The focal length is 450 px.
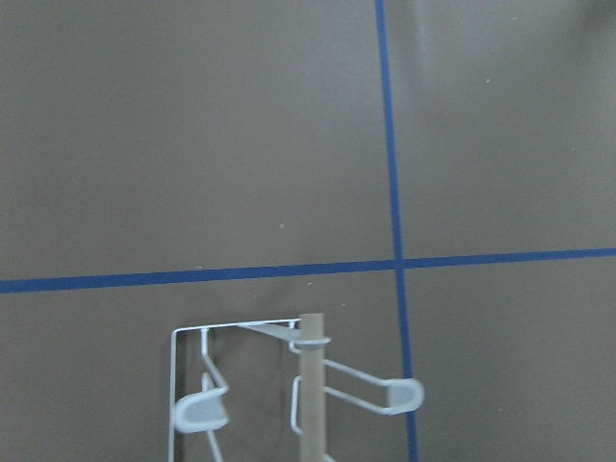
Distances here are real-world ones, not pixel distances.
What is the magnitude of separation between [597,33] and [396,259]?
0.46m

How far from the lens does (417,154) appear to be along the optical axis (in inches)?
19.48

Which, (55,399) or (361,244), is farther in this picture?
(361,244)

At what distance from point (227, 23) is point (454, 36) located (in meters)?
0.27

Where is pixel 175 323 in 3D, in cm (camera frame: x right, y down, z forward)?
(-11.6, 7.9, 39.0)

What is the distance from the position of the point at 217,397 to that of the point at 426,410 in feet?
0.95

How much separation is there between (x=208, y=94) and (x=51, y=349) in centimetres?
26.2

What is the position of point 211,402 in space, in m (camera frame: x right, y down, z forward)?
(-0.052, 0.091, 0.240)

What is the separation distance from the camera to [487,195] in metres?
0.52

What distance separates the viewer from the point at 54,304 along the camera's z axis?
0.36 metres

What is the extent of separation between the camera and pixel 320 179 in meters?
0.45

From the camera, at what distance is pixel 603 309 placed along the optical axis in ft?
1.81

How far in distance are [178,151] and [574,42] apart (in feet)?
1.78

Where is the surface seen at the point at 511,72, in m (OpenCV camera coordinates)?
(0.253, -0.199, 0.555)

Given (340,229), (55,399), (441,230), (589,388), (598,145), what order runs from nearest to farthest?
(55,399), (340,229), (441,230), (589,388), (598,145)

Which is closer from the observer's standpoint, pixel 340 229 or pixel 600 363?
pixel 340 229

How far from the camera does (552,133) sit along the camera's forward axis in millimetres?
564

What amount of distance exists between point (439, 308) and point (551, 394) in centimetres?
17.5

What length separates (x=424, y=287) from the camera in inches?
18.72

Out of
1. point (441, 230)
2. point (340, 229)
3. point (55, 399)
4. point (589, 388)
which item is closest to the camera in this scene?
point (55, 399)

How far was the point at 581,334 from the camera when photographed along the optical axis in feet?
1.76

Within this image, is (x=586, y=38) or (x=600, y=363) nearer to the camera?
(x=600, y=363)

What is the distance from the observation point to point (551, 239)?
21.29 inches
